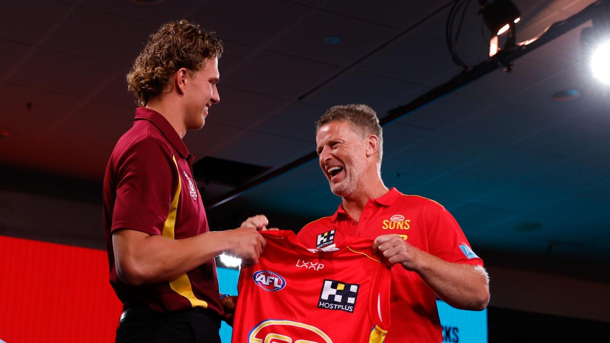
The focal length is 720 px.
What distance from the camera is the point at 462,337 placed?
8.75m

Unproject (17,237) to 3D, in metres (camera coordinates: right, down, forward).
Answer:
(-3.42, 0.79, 8.61)

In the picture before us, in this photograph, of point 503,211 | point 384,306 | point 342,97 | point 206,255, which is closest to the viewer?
point 206,255

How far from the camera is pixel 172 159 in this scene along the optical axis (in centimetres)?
187

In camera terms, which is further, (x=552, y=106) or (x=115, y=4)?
(x=552, y=106)

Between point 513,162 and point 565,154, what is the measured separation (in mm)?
527

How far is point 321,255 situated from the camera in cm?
245

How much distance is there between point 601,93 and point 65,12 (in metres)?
4.21

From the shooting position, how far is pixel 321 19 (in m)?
5.01

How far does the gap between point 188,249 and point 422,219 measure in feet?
3.51

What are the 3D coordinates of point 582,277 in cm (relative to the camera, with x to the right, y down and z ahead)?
(438, 168, 1145)

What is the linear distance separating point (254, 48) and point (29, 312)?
3529mm

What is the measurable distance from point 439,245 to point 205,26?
3168 mm

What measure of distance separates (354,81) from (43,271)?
3670mm

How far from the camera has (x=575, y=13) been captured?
4871 millimetres

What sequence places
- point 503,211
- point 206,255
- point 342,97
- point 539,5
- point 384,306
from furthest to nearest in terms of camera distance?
point 503,211, point 342,97, point 539,5, point 384,306, point 206,255

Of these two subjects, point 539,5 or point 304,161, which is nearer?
point 539,5

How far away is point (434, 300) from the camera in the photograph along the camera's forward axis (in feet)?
8.07

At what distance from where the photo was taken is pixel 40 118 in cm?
692

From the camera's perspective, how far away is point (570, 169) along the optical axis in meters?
7.51

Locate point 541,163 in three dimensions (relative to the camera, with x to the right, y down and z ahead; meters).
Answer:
(2.41, -0.09, 7.39)

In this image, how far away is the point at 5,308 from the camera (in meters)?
6.85
